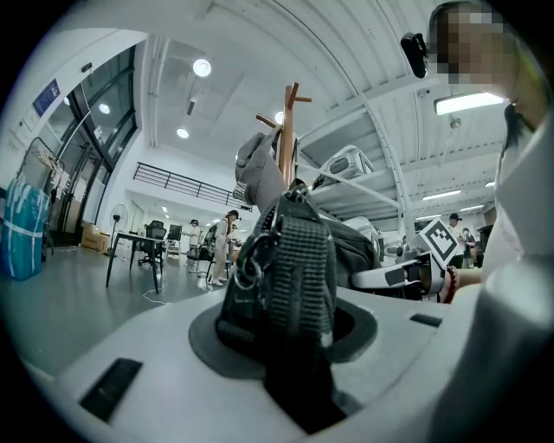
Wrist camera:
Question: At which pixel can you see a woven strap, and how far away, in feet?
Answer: (303, 252), 0.2 feet

